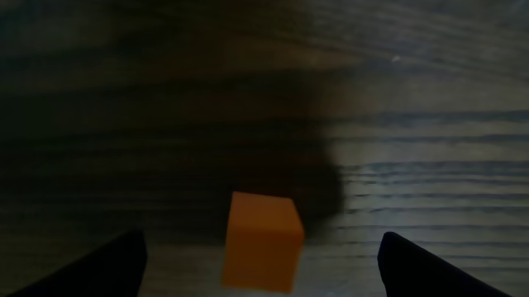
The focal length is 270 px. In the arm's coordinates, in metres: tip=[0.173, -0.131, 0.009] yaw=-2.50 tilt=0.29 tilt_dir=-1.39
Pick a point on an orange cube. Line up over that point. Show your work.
Orange cube: at (264, 242)
Going straight down, the gripper lands at: (259, 248)
Error right in the image ≈ 0.001 m
Error up in the image ≈ 0.007 m
Image right, in the arm's axes = (cos(yaw), sin(yaw)) = (cos(-2.50), sin(-2.50)) = (-0.801, -0.598)
Image up, in the arm's axes = (-sin(yaw), cos(yaw)) = (0.598, -0.801)
Move = error right × image right + error up × image up = 0.001 × (-0.801, -0.598) + 0.007 × (0.598, -0.801) = (0.003, -0.006) m
Goal = tip + move = (0.173, -0.131) + (0.003, -0.006) = (0.176, -0.137) m
Length of the move = √(0.003² + (-0.006)²) = 0.007 m
Lined up already (within 0.02 m)? 0.007 < 0.02, so yes
